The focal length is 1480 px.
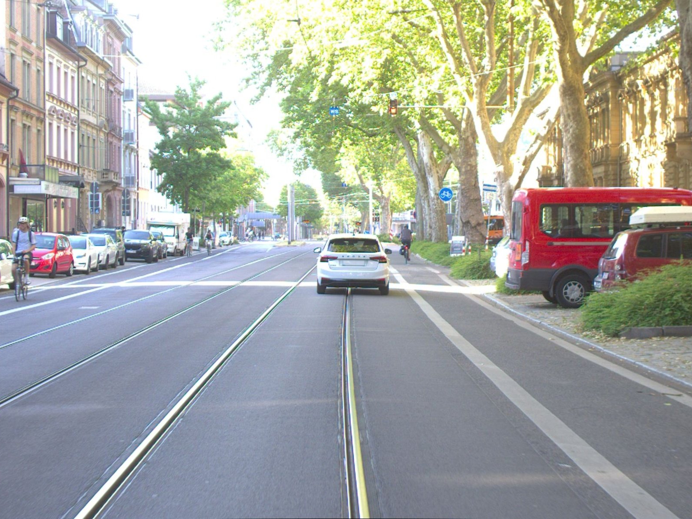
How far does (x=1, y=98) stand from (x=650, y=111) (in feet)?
113

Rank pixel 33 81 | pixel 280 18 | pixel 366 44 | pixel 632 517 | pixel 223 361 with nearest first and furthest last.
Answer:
pixel 632 517 → pixel 223 361 → pixel 366 44 → pixel 280 18 → pixel 33 81

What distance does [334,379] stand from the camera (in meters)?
14.9

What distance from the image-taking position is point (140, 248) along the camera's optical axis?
76.7 meters

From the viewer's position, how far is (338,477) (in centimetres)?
912

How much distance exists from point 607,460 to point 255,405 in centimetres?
368

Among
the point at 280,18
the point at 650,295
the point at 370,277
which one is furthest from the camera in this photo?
the point at 280,18

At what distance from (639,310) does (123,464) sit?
13.9 metres

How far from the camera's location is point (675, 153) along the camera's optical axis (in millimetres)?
73995

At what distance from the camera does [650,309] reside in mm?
22243

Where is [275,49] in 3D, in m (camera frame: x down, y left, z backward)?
(-9.34, 3.15, -66.33)

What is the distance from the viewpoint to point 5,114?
6893 cm

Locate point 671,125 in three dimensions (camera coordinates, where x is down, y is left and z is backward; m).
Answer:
(-6.75, -16.49, -75.07)

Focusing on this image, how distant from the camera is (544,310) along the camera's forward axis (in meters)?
30.2

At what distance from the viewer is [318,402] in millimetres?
13052

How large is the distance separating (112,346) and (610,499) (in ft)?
37.0

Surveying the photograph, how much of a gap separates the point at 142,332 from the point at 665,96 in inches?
2338

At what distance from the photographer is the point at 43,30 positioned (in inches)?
3091

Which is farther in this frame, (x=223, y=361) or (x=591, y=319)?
(x=591, y=319)

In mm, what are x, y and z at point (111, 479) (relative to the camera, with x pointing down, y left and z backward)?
(1333, 1431, -9039)

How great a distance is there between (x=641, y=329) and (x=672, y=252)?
4.67 metres

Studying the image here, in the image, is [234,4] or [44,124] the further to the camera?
[44,124]
